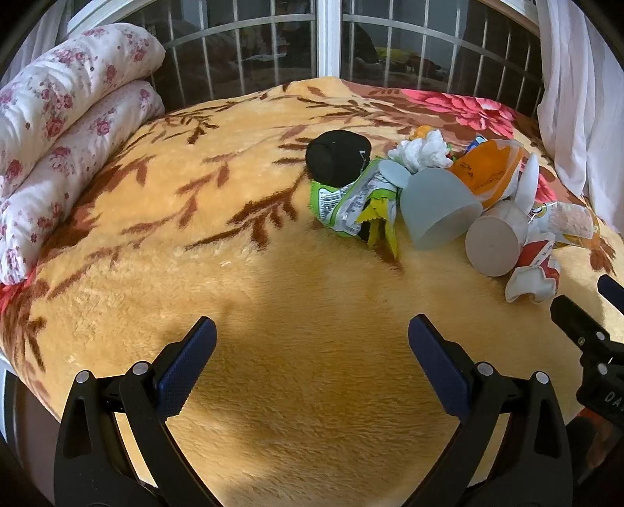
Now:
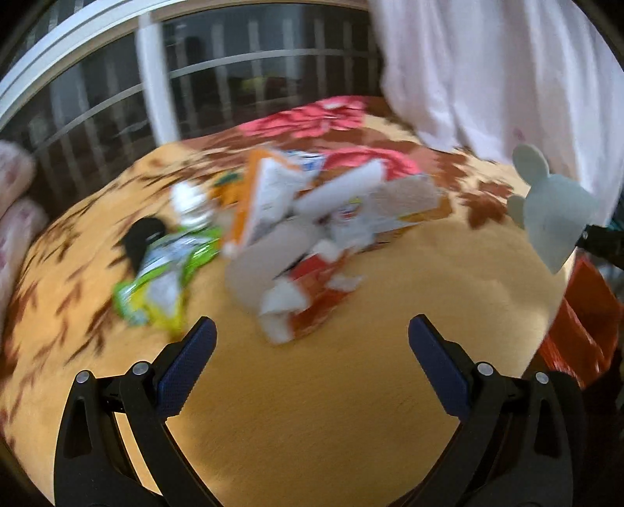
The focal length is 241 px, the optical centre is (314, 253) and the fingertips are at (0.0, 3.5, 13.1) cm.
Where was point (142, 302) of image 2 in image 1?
[377, 216]
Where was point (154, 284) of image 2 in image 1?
[392, 201]
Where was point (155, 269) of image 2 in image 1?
[390, 188]
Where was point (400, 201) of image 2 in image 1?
[568, 221]
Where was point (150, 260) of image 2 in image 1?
[382, 178]
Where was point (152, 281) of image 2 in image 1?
[389, 200]
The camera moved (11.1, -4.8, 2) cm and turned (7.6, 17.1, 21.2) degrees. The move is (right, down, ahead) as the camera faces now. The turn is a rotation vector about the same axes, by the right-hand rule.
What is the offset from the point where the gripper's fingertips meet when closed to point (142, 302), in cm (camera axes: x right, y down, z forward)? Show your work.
Same point in image 1: (377, 216)
Lens distortion: too large to triangulate
Depth ≈ 13.7 cm
Right of the camera ≈ -12.3 cm
Down from the camera ≈ 3.5 cm
From the fingertips = (right, down, depth) − fingertips = (-12.3, 3.5, 13.7) − (0.0, 3.5, 13.1) = (-12.3, 0.0, 0.6) cm
Is that point where the fingertips would close? no
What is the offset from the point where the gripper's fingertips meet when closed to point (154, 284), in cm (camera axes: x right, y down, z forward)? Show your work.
Same point in image 1: (392, 201)
Lens distortion: too large to triangulate
Depth ≈ 15.1 cm
Right of the camera ≈ -12.0 cm
Down from the camera ≈ 2.3 cm
From the fingertips = (right, down, depth) − fingertips = (-12.0, 2.3, 15.1) − (0.0, 3.5, 13.1) = (-12.0, -1.2, 2.0) cm
Is that point where the fingertips would close? no
